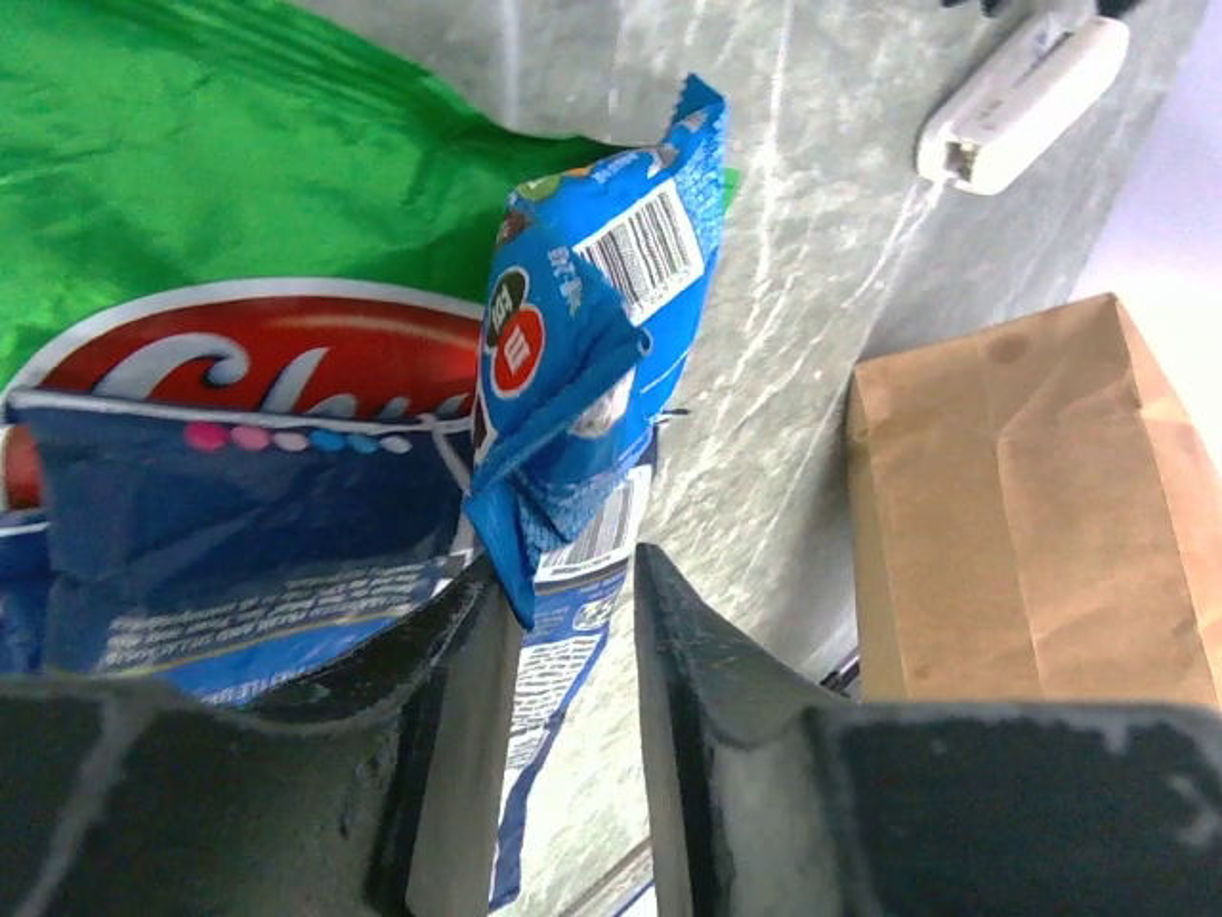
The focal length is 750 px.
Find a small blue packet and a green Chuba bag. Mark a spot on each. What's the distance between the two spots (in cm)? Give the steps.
Small blue packet: at (575, 325), depth ≈ 13.0 cm
Green Chuba bag: at (228, 153), depth ≈ 11.7 cm
Gap in the image plane ≈ 6.0 cm
Depth gap = 13.0 - 11.7 = 1.3 cm
Distance = √(gap in the image plane² + depth gap²) = √(6.0² + 1.3²) = 6.1 cm
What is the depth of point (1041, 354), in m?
0.342
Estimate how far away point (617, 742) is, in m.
0.402
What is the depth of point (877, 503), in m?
0.382
